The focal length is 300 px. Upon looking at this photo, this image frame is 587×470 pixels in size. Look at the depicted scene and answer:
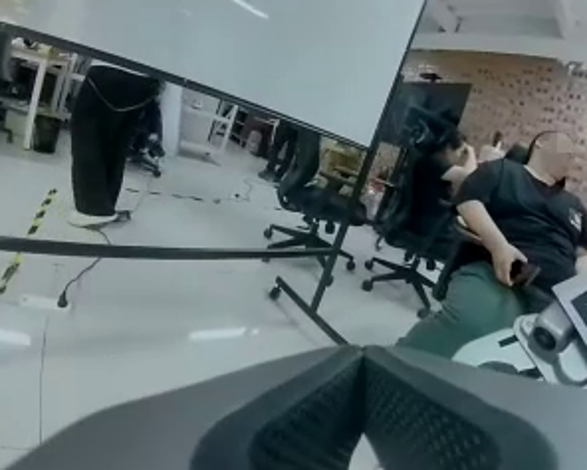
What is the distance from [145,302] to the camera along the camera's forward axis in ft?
4.312

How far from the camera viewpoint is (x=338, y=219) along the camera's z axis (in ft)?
6.179

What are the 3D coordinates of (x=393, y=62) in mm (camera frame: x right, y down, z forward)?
(369, -673, 998)

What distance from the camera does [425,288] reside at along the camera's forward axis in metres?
2.159

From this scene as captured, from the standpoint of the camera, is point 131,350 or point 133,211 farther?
point 133,211

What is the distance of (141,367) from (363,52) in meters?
1.335

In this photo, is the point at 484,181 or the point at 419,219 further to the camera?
the point at 419,219

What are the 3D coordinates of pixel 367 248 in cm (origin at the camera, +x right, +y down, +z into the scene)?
(71.3, 14.5, 286.3)

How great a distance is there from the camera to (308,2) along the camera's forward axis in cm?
71.9

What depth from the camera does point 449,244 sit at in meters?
1.745

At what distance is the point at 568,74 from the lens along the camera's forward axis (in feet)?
6.680

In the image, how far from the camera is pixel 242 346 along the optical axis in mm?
1265

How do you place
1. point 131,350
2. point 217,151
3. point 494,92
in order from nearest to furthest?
point 131,350
point 494,92
point 217,151

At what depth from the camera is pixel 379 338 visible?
1.544 metres

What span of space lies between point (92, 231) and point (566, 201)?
2.410m

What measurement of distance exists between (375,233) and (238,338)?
2503mm

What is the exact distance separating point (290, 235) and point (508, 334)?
2.090m

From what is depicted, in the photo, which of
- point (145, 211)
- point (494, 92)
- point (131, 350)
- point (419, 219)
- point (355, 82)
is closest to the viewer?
point (355, 82)

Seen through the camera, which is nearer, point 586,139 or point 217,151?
point 586,139

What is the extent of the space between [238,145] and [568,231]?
5.520 meters

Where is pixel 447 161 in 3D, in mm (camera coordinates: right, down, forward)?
(1015, -481, 1777)

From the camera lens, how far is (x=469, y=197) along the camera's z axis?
112.1 cm

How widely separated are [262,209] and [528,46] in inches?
141.22
